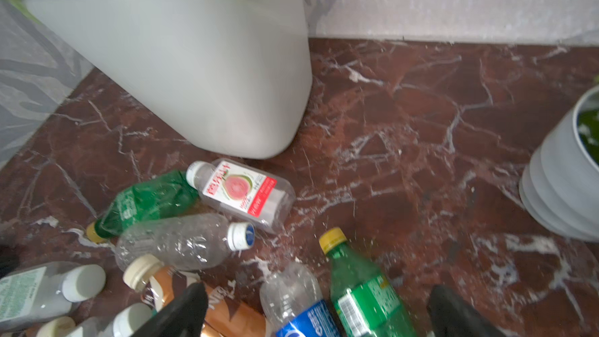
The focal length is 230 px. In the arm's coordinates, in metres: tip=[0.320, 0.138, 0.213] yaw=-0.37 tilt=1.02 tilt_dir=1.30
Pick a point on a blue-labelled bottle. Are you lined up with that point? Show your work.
Blue-labelled bottle: at (304, 334)
Going straight down, the gripper lands at: (338, 302)
Error right in the image ≈ -0.032 m
Error up in the image ≈ -0.023 m
Image right, in the arm's axes = (cos(yaw), sin(yaw)) = (cos(-0.37), sin(-0.37)) = (0.932, -0.362)
Image up, in the arm's axes = (-sin(yaw), cos(yaw)) = (0.362, 0.932)
Move = error right × image right + error up × image up = -0.032 × (0.932, -0.362) + (-0.023) × (0.362, 0.932) = (-0.038, -0.010) m
Target = tip + move = (0.320, 0.138) + (-0.038, -0.010) = (0.282, 0.128) m
Length of the move = √((-0.038)² + (-0.010)²) = 0.039 m
Lined up (within 0.02 m)? 0.039 ≥ 0.02, so no
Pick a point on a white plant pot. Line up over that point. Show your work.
White plant pot: at (566, 176)
Going straight down, the gripper lands at: (338, 302)
Error right in the image ≈ 0.213 m
Error up in the image ≈ 0.088 m
Image right, in the arm's axes = (cos(yaw), sin(yaw)) = (cos(-0.37), sin(-0.37)) = (0.932, -0.362)
Image up, in the arm's axes = (-sin(yaw), cos(yaw)) = (0.362, 0.932)
Move = error right × image right + error up × image up = 0.213 × (0.932, -0.362) + 0.088 × (0.362, 0.932) = (0.230, 0.005) m
Target = tip + move = (0.320, 0.138) + (0.230, 0.005) = (0.550, 0.143) m
Length of the move = √(0.230² + 0.005²) = 0.230 m
Lined up already (within 0.02 m)? 0.230 ≥ 0.02, so no
